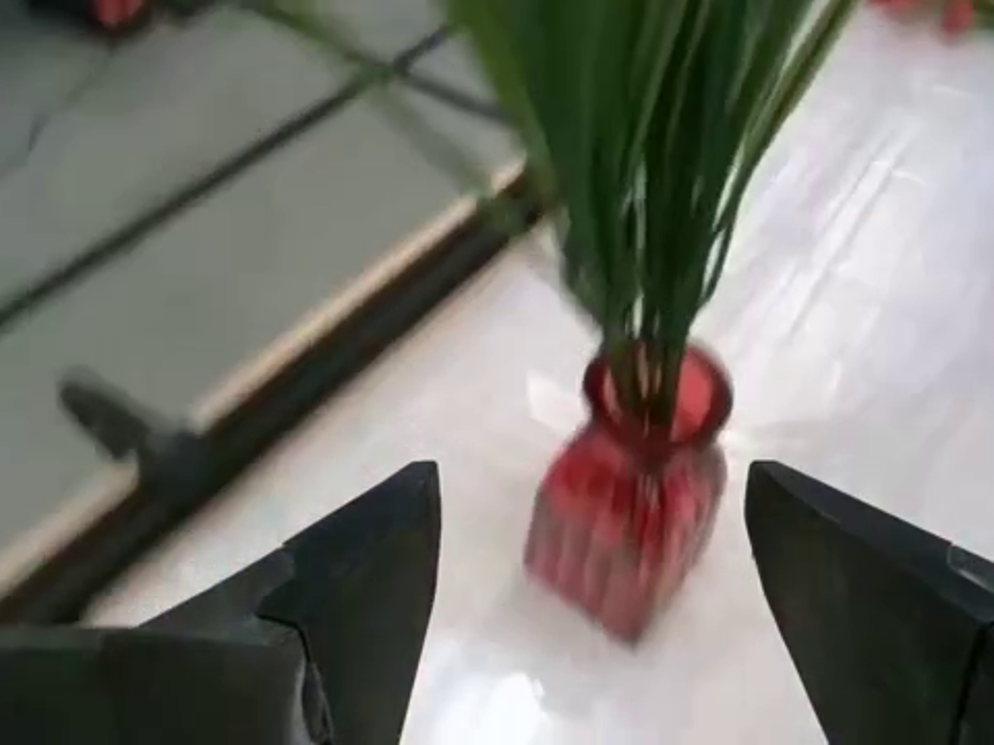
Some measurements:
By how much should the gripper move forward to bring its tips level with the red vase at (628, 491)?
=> 6.6 cm.
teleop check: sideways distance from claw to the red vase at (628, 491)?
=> 1.6 cm right.
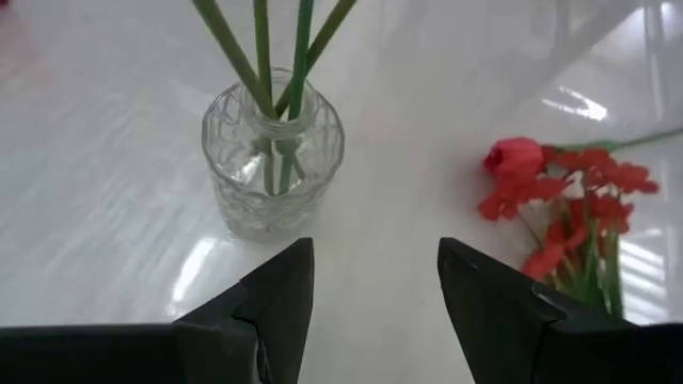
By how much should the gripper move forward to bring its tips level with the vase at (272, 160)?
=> 3.9 cm.
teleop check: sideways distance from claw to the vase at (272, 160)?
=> 3.9 cm left.
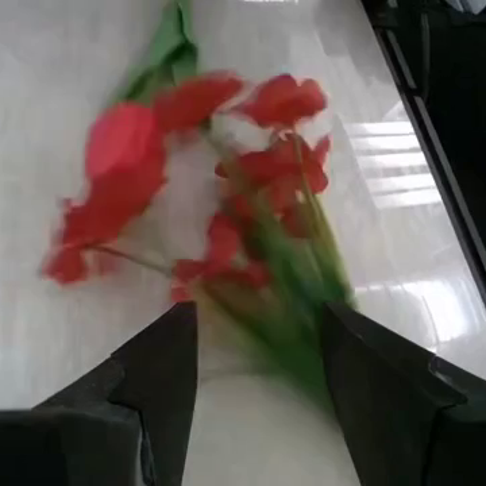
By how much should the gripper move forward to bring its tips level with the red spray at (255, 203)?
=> 10.3 cm.
